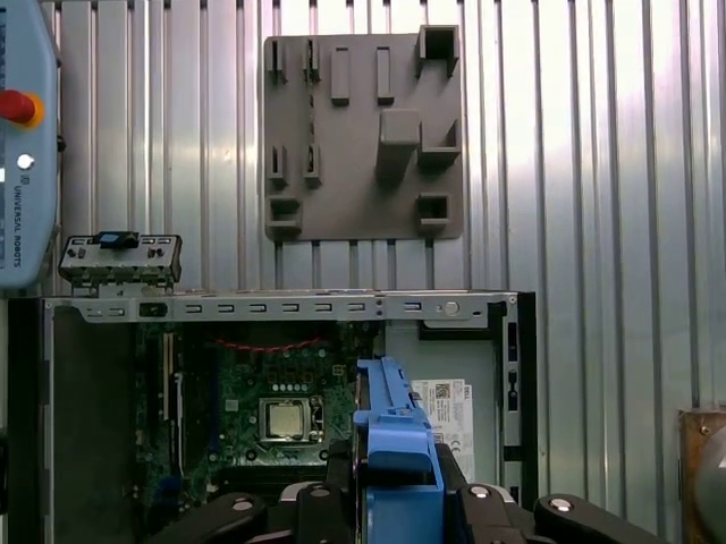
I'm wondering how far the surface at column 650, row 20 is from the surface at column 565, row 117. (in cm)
14.1 cm.

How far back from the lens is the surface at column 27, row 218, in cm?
43.3 cm.

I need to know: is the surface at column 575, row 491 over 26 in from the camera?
No.

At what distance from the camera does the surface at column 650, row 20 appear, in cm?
47.8 cm.

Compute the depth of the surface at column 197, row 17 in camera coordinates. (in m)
0.481 m.

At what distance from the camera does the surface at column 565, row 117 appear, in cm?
47.7 cm.

